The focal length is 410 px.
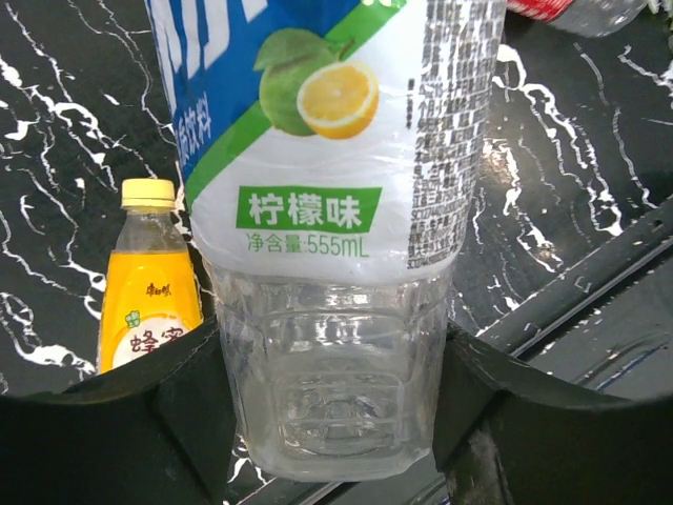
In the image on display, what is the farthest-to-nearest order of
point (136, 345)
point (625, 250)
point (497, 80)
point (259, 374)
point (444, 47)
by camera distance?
point (625, 250) > point (497, 80) > point (136, 345) > point (259, 374) > point (444, 47)

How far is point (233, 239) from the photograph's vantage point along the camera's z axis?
0.08 meters

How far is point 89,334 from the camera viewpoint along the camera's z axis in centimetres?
28.6

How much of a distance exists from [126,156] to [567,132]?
325 mm

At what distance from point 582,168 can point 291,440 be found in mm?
318

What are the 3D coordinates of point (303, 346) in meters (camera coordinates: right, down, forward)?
(-0.008, 0.020, 0.091)

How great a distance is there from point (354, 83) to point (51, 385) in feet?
1.07

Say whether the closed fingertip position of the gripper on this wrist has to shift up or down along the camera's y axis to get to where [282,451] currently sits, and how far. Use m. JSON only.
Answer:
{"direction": "down", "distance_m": 0.033}

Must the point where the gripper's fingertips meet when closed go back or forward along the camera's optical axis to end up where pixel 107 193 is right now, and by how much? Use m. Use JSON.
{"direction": "forward", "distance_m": 0.127}

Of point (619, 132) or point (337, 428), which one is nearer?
point (337, 428)

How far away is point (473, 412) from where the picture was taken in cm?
8.6

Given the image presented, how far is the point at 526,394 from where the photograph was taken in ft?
0.22

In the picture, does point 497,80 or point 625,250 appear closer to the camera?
point 497,80

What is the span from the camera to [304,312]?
0.09m

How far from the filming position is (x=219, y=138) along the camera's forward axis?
6.7cm

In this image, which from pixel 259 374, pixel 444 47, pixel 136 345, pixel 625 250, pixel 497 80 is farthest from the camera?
pixel 625 250

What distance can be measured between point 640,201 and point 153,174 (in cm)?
37.8

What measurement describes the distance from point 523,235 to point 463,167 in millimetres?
277

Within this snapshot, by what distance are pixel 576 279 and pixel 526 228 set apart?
66mm

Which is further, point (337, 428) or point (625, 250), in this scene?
point (625, 250)

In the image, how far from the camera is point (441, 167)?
0.07 meters

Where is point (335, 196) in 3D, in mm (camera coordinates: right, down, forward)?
(0, -10, 70)

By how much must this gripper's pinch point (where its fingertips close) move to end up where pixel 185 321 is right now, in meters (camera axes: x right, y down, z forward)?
(-0.091, 0.020, 0.099)

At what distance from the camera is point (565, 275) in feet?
1.09

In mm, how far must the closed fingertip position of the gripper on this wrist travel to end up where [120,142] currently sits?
214

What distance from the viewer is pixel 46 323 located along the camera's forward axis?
0.922ft

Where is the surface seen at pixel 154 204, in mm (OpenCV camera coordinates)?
(-111, -31, 247)
